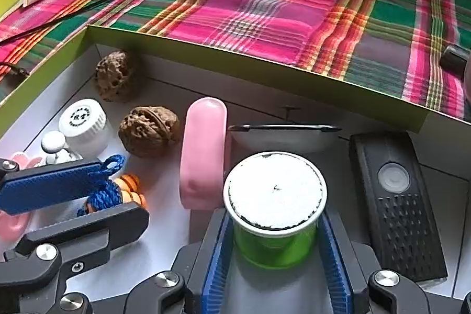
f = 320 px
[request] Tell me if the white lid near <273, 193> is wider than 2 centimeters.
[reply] yes
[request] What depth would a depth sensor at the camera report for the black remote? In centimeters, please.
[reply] 10.9
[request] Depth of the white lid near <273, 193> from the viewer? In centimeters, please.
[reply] 10.3
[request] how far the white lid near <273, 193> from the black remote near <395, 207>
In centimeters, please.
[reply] 4.5
